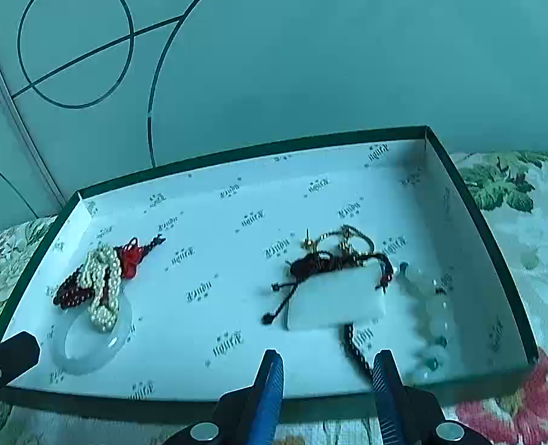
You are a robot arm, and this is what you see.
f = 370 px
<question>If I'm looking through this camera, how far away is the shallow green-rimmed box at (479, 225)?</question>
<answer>about 185 mm</answer>
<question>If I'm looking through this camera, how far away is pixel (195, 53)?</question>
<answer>about 316 mm</answer>
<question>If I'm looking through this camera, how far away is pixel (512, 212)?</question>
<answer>about 231 mm</answer>
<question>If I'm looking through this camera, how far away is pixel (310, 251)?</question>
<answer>about 243 mm</answer>
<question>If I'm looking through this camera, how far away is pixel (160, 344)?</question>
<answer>about 213 mm</answer>
